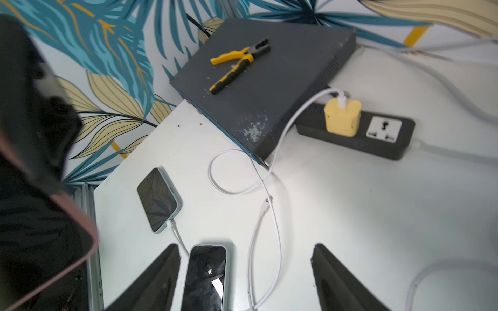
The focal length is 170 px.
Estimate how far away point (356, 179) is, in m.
0.256
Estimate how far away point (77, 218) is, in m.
0.096
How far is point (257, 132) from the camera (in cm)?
31.5
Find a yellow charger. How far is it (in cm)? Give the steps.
Location: (342, 118)
Opposite edges: (338, 134), (345, 96)
Apparent size = √((345 − 338)² + (134 − 96)²) = 39 px
Physical size ≈ 5.6 cm
Depth = focal length × physical size / apparent size = 170 × 5.6 / 39 = 24.4 cm
